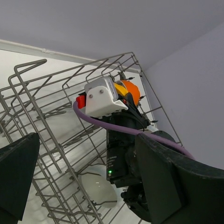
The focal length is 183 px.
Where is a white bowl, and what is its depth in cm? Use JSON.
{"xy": [97, 187], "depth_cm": 49.3}
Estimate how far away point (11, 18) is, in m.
0.470
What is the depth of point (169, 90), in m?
0.862
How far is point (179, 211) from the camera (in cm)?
6.9
